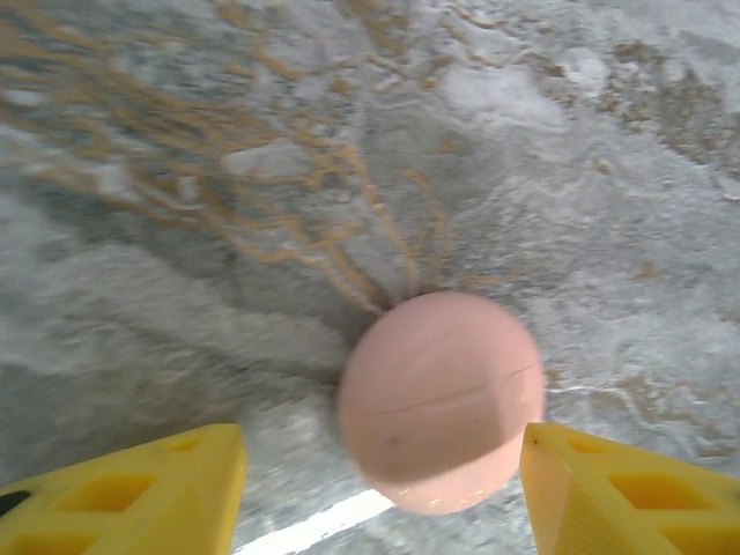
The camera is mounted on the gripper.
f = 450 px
1. 20 cm — is the pink disc @ (442, 399) closer than that to the camera? (Y/N)
Y
2. Figure out whether point (206, 238) or point (572, 481) is nearer the camera.
point (572, 481)
3. So which is further, point (598, 290) or point (293, 117)?
point (598, 290)
4. between point (35, 256) and point (473, 304) which is further from camera
point (473, 304)
5. Give an estimate of the distance between point (598, 290) and the pink disc @ (442, 399). [cm] Just the number.
7.6
6. what is distance of point (490, 324) to the camera
[cm] Just the number.
10.0
7. How much distance lies between point (473, 304) and point (572, 481), point to point, in cm? Just the number.
4.4
